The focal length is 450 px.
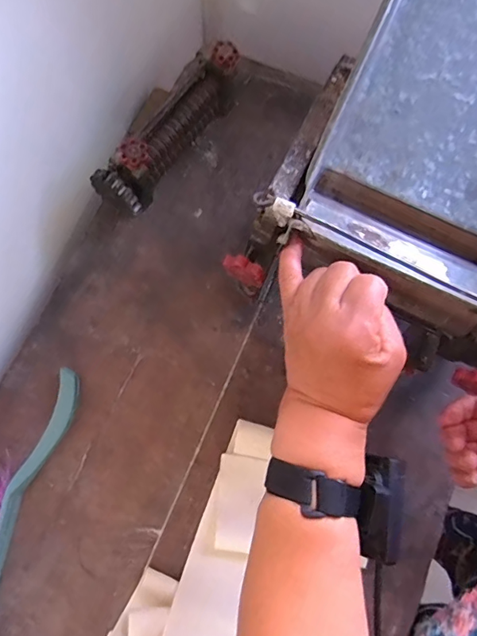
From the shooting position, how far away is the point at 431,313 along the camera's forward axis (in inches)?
14.26

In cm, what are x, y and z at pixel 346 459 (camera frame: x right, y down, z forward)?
(7.0, 9.2, 29.2)

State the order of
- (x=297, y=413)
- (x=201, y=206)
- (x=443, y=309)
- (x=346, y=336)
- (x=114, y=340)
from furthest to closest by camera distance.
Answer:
(x=201, y=206) > (x=114, y=340) > (x=443, y=309) > (x=297, y=413) > (x=346, y=336)

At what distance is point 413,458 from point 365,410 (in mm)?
299

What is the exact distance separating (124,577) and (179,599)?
0.247ft

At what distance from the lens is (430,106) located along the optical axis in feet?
1.234

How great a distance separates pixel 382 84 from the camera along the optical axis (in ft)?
1.246

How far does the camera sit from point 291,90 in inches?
26.55

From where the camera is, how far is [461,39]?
37.4cm

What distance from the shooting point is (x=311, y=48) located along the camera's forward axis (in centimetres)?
83.5

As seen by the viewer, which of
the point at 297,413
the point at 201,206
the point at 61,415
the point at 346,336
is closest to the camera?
the point at 346,336

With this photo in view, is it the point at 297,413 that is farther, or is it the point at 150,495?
the point at 150,495

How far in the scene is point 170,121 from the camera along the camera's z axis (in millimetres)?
586

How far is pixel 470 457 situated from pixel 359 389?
0.559ft

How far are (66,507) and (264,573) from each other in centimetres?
31.7

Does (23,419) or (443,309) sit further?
(23,419)

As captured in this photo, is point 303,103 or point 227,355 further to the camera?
point 303,103

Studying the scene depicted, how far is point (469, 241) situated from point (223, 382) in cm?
30.4

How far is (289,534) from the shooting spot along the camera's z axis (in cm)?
27.3

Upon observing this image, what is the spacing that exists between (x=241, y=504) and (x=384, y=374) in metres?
0.288

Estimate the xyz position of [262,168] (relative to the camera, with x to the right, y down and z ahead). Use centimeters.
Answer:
(3.3, -20.6, 63.9)

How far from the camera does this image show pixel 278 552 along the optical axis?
271 millimetres

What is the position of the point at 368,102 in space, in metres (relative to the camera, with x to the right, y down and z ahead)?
(0.105, -0.174, 0.378)
